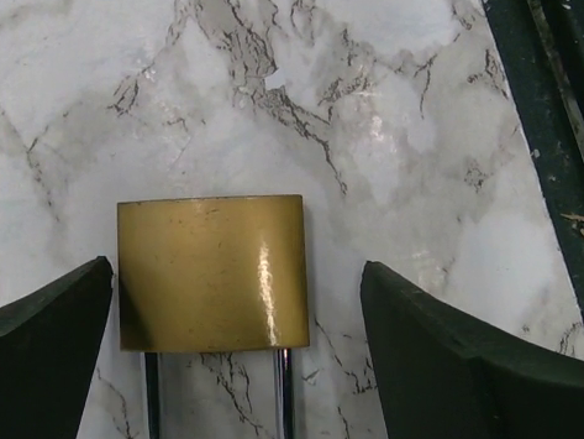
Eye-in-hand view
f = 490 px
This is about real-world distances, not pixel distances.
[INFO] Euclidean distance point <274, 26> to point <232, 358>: 0.110 meters
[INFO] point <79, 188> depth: 0.158 meters
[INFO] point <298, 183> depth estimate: 0.158 meters
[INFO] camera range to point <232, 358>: 0.154 meters
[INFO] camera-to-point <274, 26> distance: 0.162 meters
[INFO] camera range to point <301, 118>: 0.160 meters
